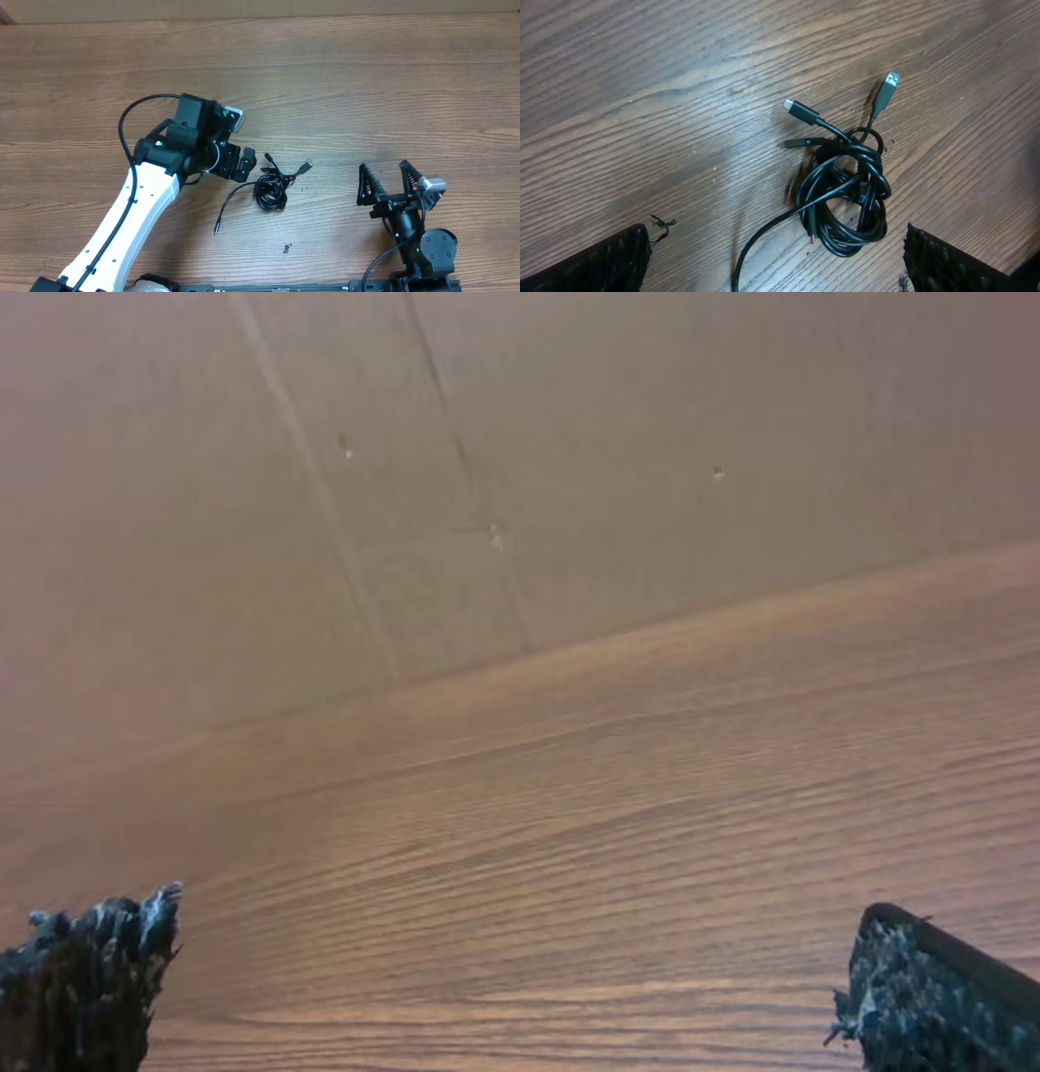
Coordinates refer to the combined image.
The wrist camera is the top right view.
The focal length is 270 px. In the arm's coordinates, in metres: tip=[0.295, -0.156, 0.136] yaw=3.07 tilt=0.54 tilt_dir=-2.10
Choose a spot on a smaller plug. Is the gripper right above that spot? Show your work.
Smaller plug: at (793, 107)
Going straight down, the gripper lands at: (737, 187)
Offset right in the image: about 0.038 m
Offset up in the image: about 0.067 m
Image right, in the arm's axes = (cos(yaw), sin(yaw)) = (cos(3.07), sin(3.07)) = (-0.997, 0.072)
Image up, in the arm's axes = (-sin(yaw), cos(yaw)) = (-0.072, -0.997)
Move = offset right * image right + offset up * image up = 0.038 * (-0.997, 0.072) + 0.067 * (-0.072, -0.997) = (-0.043, -0.064) m
Target = tip + move = (0.295, -0.156) + (-0.043, -0.064) = (0.252, -0.220) m
Length of the move = sqrt((-0.043)^2 + (-0.064)^2) = 0.077 m
Lined up (within 0.02 m)? 0.077 >= 0.02, so no
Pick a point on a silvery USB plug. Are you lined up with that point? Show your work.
Silvery USB plug: at (889, 84)
Going straight down, the gripper lands at: (737, 187)
Offset right in the image: about 0.140 m
Offset up in the image: about 0.097 m
Image right, in the arm's axes = (cos(yaw), sin(yaw)) = (cos(3.07), sin(3.07)) = (-0.997, 0.072)
Image up, in the arm's axes = (-sin(yaw), cos(yaw)) = (-0.072, -0.997)
Move = offset right * image right + offset up * image up = 0.140 * (-0.997, 0.072) + 0.097 * (-0.072, -0.997) = (-0.147, -0.087) m
Target = tip + move = (0.295, -0.156) + (-0.147, -0.087) = (0.148, -0.243) m
Length of the move = sqrt((-0.147)^2 + (-0.087)^2) = 0.171 m
Lined up (within 0.02 m)? 0.171 >= 0.02, so no
